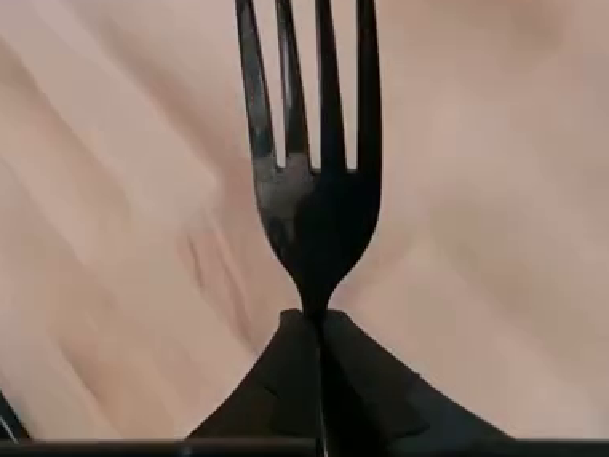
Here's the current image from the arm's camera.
Prompt: Am I right that the point at (162, 294) is closer to the camera than the point at (539, 213), or not?
Response: No.

Prompt: Is the point at (453, 45) located more distant from the camera compared to the point at (103, 429)?
Response: No.

Prompt: what depth is the point at (125, 178) at
A rough figure will do. Spell it out.
Response: Twenty-six centimetres.

Prompt: Tell me the depth offset from the point at (387, 275) to the point at (26, 369). A rough figure will do. Spell it out.
Response: Seven centimetres.

Prompt: How distant is the point at (162, 294) from the point at (453, 45)? A rough figure will do. Spell it out.
Response: Seventeen centimetres.

Prompt: Give me the direct distance from the point at (103, 429) to the point at (26, 369). A rough figure will do. Spell it out.
Response: Six centimetres.

Prompt: How far are the point at (387, 275) and the point at (539, 213) from each other? A rough figure will do. Spell it out.
Response: Six centimetres.

